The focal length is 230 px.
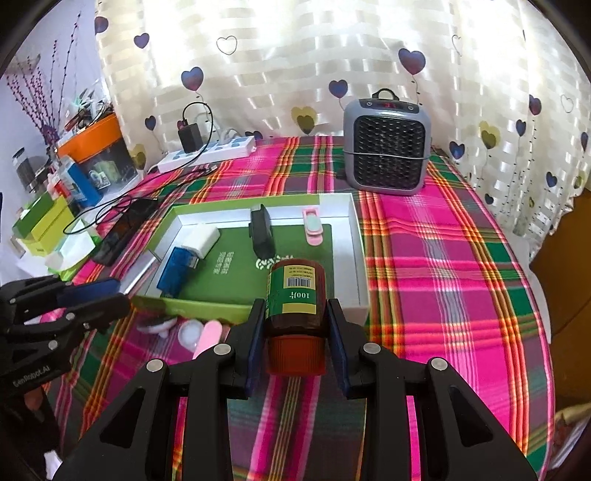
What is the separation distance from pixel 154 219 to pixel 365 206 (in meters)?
0.332

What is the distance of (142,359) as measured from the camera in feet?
0.553

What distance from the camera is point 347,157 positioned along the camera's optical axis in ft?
0.926

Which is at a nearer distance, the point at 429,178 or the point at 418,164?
the point at 418,164

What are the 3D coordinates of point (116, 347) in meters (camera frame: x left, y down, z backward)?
(0.195, 0.109, -0.176)

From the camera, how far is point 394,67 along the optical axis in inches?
13.49

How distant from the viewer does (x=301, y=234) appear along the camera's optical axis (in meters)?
0.260

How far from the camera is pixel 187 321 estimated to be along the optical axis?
178 millimetres

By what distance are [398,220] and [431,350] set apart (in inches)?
6.31

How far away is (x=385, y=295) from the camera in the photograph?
0.634 feet

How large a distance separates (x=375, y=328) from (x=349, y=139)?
22.4 centimetres

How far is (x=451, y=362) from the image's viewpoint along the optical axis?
13.6 cm

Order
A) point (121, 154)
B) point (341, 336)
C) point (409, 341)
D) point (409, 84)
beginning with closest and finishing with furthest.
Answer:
point (341, 336), point (409, 341), point (409, 84), point (121, 154)

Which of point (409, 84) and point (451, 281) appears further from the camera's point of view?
point (409, 84)

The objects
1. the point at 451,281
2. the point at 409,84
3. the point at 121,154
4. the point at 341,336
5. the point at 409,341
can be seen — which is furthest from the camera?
the point at 121,154

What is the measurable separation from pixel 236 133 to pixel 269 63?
20.0cm

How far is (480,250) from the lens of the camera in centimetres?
20.9

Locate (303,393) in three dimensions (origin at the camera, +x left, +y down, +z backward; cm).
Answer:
(-0.7, 10.8, -14.4)

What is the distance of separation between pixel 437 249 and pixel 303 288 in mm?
198

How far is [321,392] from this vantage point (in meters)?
0.144

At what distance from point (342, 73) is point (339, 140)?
0.530ft

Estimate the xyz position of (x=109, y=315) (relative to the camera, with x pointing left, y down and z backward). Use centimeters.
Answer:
(12.3, 4.5, -11.0)
